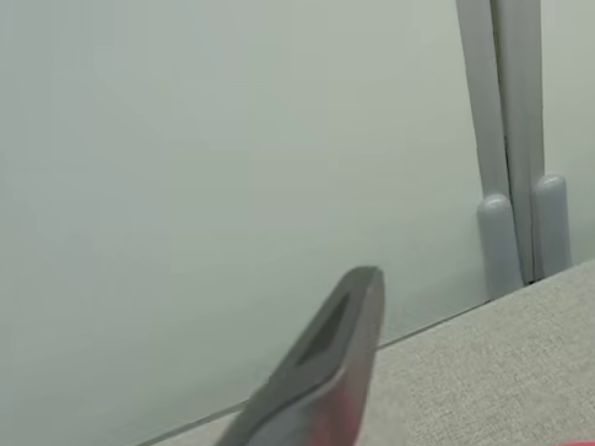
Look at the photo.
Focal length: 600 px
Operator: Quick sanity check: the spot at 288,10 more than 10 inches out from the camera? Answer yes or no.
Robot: Yes.
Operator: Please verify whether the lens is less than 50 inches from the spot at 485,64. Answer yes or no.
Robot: Yes.
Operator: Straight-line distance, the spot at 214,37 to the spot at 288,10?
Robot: 2.3 inches.
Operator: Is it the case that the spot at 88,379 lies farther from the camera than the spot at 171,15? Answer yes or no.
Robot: Yes.
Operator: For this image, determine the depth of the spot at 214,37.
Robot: 19.1 inches.
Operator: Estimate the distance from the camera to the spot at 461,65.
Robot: 20.3 inches.
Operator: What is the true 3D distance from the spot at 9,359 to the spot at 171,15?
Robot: 13.6 inches.
